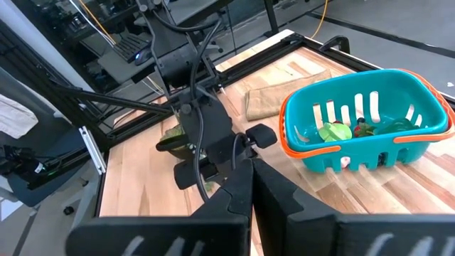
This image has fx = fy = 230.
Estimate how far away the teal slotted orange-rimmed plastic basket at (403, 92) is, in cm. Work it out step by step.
Physical size ≈ 17.1 cm
Edge pixels: (358, 72), (374, 168)
Apparent size = √((374 − 358)² + (168 − 72)²) = 97 px
Distance from the camera = focal length × physical size ÷ apparent size = 230 × 17.1 ÷ 97 = 40.5 cm
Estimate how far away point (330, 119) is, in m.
0.480
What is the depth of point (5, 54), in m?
0.539
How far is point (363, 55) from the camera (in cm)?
211.9
